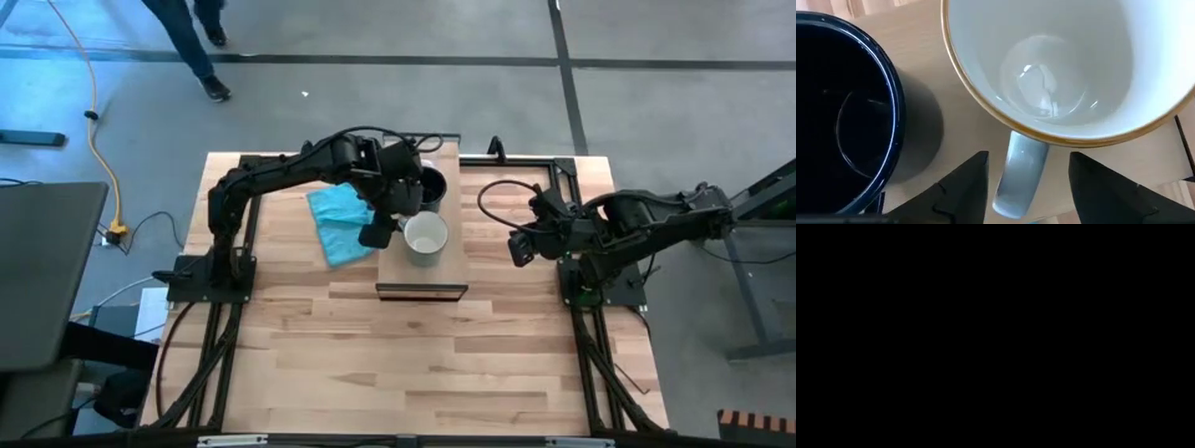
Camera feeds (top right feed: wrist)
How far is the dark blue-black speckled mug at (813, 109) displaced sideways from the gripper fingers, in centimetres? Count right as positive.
-14.7

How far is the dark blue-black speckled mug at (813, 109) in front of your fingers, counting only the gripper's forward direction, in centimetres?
7.1

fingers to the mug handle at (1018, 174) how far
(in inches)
0.4

